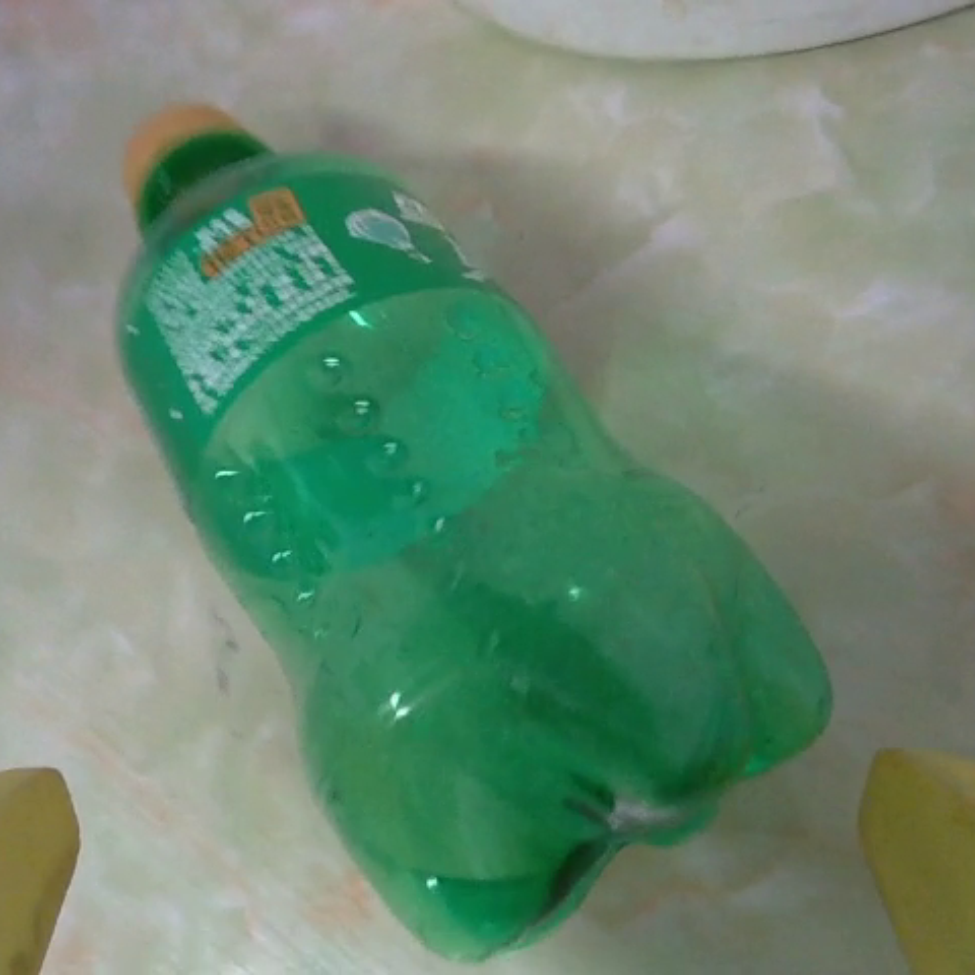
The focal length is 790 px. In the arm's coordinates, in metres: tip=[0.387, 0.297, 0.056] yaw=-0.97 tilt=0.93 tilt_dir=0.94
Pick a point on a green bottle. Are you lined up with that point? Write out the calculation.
Green bottle: at (447, 592)
Going straight down, the gripper lands at: (465, 798)
Error right in the image ≈ 0.006 m (as if seen from straight overhead; perspective puts the point's pixel left of the landing spot)
Error up in the image ≈ 0.020 m
Image right, in the arm's axes = (cos(yaw), sin(yaw)) = (cos(-0.97), sin(-0.97)) = (0.565, -0.825)
Image up, in the arm's axes = (-sin(yaw), cos(yaw)) = (0.825, 0.565)
Move = error right × image right + error up × image up = 0.006 × (0.565, -0.825) + 0.020 × (0.825, 0.565) = (0.020, 0.006) m
Goal = tip + move = (0.387, 0.297) + (0.020, 0.006) = (0.407, 0.303) m
Length of the move = √(0.020² + 0.006²) = 0.021 m
Lined up (within 0.02 m)? 0.021 ≥ 0.02, so no
